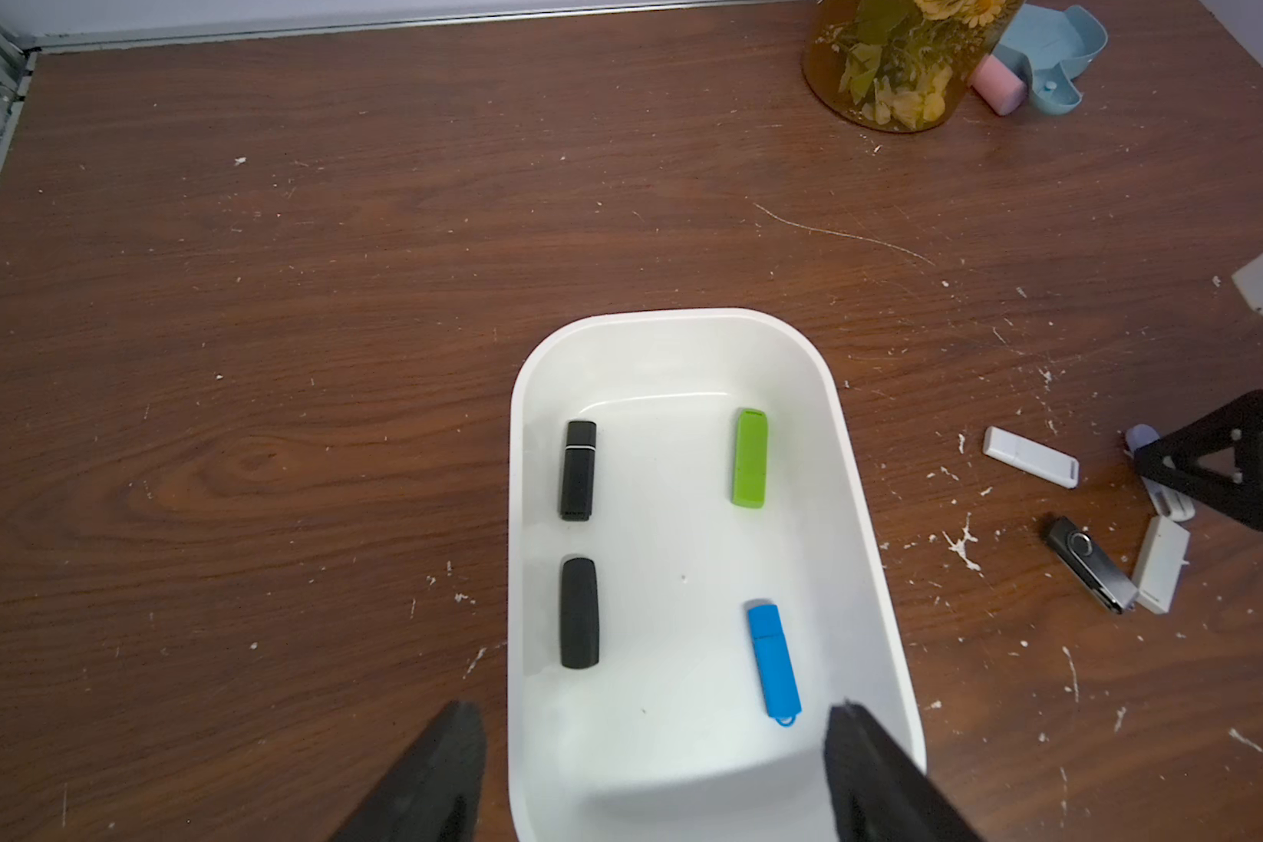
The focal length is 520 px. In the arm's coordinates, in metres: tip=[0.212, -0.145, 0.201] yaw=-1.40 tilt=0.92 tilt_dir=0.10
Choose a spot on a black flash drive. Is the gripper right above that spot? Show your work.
Black flash drive: pixel (1073, 546)
Going straight down, the gripper lands at: (621, 686)
Error right in the image ≈ 0.266 m
Error up in the image ≈ 0.070 m
Image right, in the arm's axes = (cos(yaw), sin(yaw)) = (cos(-1.40), sin(-1.40)) = (0.170, -0.985)
Image up, in the arm's axes = (-sin(yaw), cos(yaw)) = (0.985, 0.170)
Move = error right × image right + error up × image up = 0.266 × (0.170, -0.985) + 0.070 × (0.985, 0.170) = (0.114, -0.250) m
Target = tip + move = (0.212, -0.145) + (0.114, -0.250) = (0.326, -0.395) m
Distance to move = √(0.114² + (-0.250)²) = 0.275 m
Lined up (within 0.02 m)? 0.275 ≥ 0.02, so no
